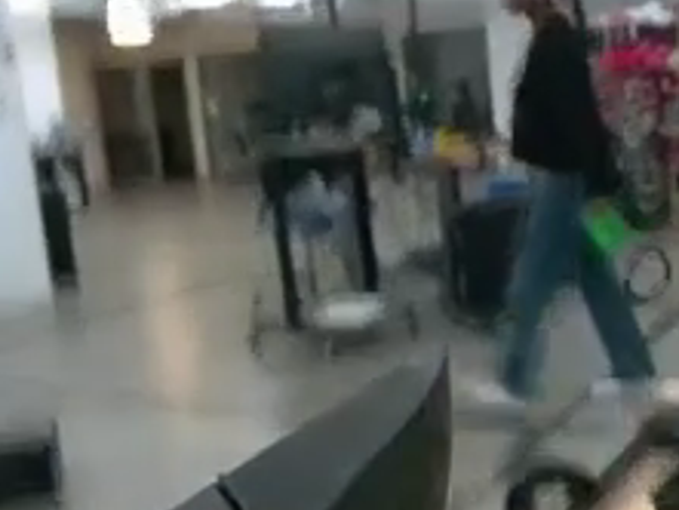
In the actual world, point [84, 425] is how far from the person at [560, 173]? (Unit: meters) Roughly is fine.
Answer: 1.8m
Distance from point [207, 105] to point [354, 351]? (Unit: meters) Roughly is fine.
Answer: 2.2m
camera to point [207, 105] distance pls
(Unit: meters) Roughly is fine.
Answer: 5.7m
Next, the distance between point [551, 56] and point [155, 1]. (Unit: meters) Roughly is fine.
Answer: 3.1m
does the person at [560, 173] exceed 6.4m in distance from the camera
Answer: Nope
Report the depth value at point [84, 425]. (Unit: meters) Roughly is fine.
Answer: 3.6m
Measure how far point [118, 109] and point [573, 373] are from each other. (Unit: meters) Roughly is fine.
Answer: 3.2m
